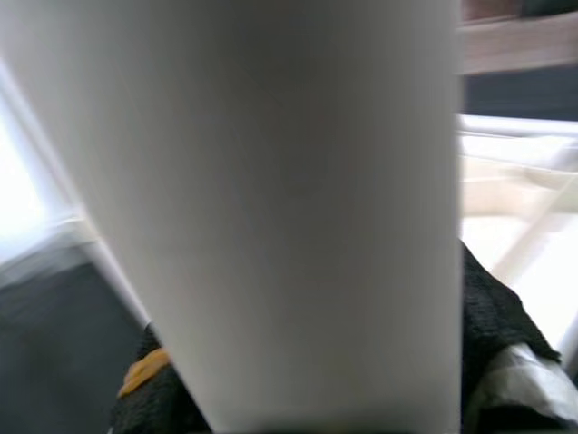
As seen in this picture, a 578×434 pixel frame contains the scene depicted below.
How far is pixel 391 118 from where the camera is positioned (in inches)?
1.82

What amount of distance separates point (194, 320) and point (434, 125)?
47 millimetres

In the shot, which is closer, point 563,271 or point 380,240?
point 380,240

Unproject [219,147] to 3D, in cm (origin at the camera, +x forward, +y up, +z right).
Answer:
(4.6, 0.9, -0.9)

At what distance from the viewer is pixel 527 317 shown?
2.66 inches

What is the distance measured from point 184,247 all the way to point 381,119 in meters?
0.033

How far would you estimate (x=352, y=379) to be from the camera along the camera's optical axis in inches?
2.51

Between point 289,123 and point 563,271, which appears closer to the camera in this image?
point 289,123

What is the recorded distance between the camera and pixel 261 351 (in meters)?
0.061

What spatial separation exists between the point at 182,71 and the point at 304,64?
14 millimetres

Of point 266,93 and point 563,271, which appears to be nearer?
point 266,93

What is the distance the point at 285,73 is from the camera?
4.3 cm

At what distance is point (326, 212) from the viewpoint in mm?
50

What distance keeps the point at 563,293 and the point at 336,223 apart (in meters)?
0.235

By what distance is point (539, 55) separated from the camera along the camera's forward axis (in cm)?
83.1

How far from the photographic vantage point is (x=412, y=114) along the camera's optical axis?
0.047 m

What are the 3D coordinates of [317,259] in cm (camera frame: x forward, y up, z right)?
(5.3, -0.6, 0.4)

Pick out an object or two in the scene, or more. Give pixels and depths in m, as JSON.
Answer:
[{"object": "leg", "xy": [272, 208], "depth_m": 0.050}]
